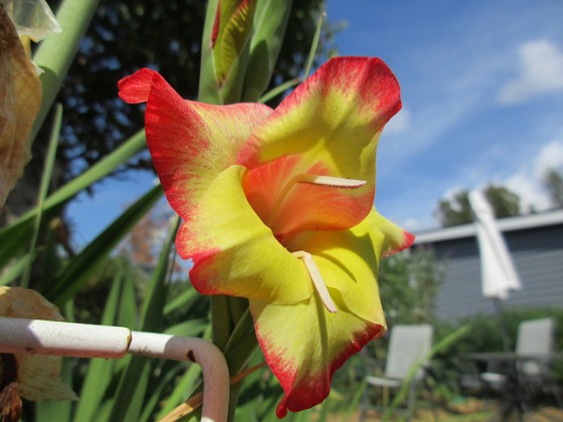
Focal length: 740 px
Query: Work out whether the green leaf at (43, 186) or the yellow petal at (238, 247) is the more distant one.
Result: the green leaf
